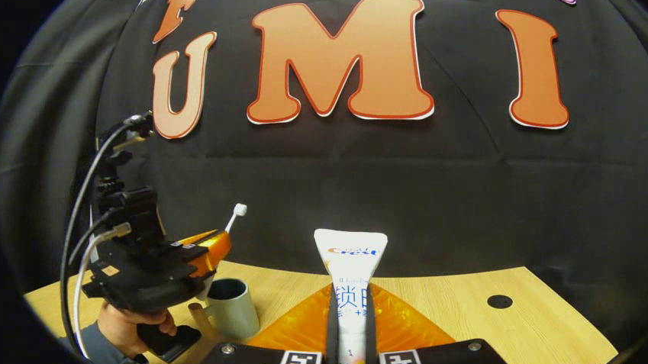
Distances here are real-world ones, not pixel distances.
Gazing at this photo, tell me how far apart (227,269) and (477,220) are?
22.58 inches

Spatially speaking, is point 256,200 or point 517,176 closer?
point 517,176

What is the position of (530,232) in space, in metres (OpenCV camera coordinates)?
(0.421, 0.121, 0.363)

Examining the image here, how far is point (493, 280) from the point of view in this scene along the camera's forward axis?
1.276 ft

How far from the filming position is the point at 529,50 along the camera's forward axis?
0.868 ft

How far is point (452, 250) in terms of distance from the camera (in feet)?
1.388

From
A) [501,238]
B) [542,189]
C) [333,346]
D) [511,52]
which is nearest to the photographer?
[333,346]

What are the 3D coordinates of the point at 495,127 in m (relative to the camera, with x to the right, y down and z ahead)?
(0.290, -0.108, 0.334)

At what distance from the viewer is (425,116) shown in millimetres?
366

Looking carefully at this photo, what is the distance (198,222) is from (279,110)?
1.283 ft

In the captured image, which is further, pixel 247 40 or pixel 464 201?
pixel 247 40

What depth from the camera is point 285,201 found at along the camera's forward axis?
1.595 ft

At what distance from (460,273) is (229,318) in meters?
0.462

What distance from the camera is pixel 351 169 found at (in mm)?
431

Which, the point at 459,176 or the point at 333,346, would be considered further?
the point at 459,176

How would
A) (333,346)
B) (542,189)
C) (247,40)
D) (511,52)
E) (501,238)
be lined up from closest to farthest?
(333,346) < (511,52) < (542,189) < (501,238) < (247,40)

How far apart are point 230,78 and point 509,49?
56.4 centimetres

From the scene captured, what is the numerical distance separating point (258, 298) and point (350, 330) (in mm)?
397

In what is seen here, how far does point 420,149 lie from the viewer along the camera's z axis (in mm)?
386

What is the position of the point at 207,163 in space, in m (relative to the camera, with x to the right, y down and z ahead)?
(-0.275, -0.048, 0.527)

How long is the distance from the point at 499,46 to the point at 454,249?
45.8 cm

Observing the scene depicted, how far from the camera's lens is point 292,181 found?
47.1cm

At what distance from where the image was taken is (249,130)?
0.472 m
